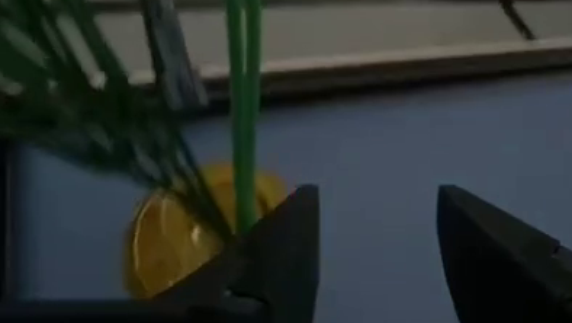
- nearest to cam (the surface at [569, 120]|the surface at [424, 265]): the surface at [424, 265]
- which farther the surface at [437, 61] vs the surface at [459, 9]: the surface at [459, 9]
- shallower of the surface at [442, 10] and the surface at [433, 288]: the surface at [433, 288]
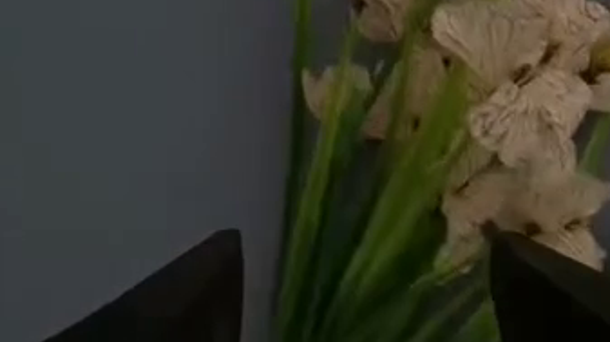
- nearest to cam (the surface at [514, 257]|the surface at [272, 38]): the surface at [514, 257]
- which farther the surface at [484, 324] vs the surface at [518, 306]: the surface at [484, 324]
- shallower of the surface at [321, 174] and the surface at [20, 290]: the surface at [321, 174]
